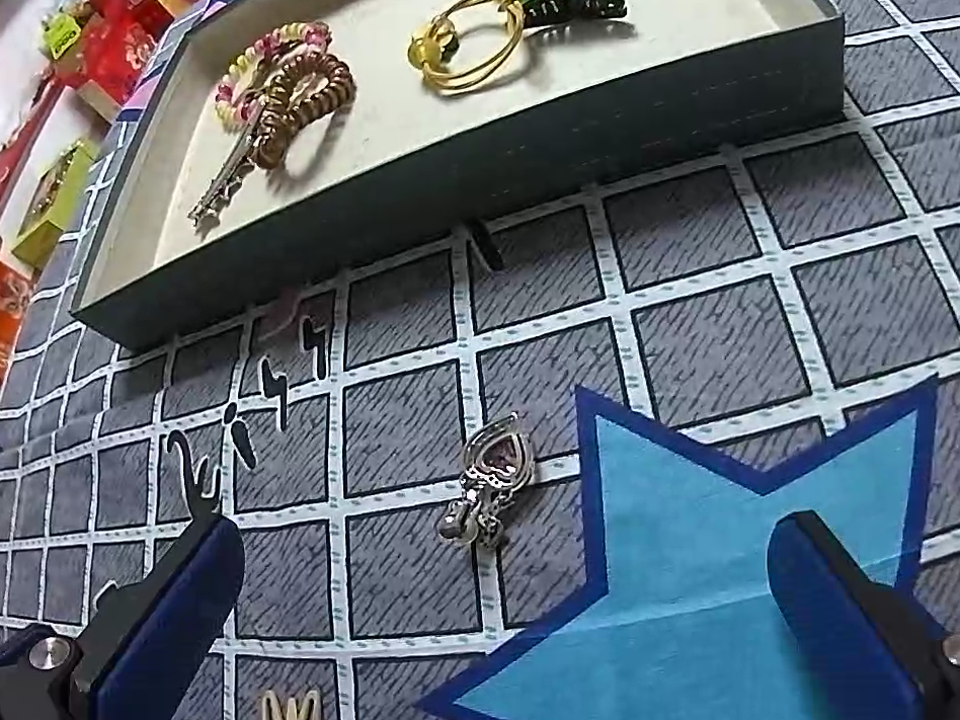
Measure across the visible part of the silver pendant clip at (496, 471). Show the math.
Real size ~ 3.4 cm
Opposite edges: (471, 545), (516, 414)
Size in pixels = sqrt((516 - 471)**2 + (545 - 414)**2) = 139 px
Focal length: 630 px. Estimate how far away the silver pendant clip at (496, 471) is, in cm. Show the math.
Depth = focal length * real size / size in pixels = 630 * 3.4 / 139 = 15.4 cm
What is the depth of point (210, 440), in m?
0.20
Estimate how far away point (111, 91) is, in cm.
174.0
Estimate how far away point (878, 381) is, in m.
0.13
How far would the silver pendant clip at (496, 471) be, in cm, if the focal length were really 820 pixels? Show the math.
Depth = focal length * real size / size in pixels = 820 * 3.4 / 139 = 20.1 cm
